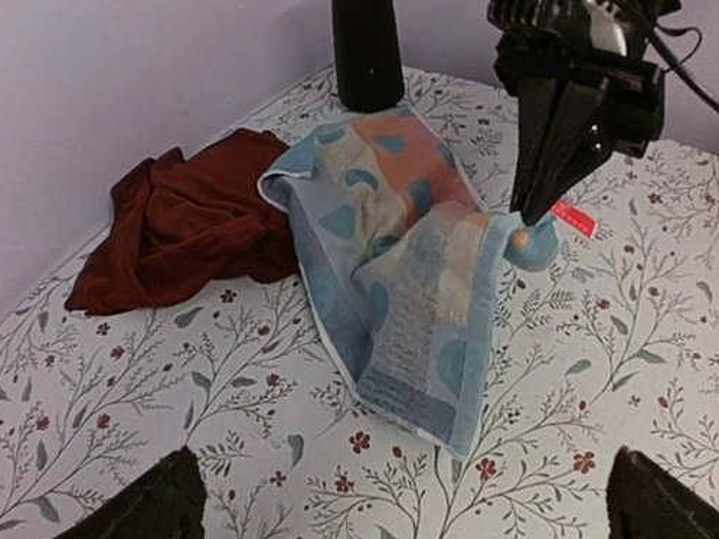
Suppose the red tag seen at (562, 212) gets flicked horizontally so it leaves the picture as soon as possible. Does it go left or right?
Right
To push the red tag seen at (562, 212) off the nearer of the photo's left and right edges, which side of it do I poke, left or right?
Left
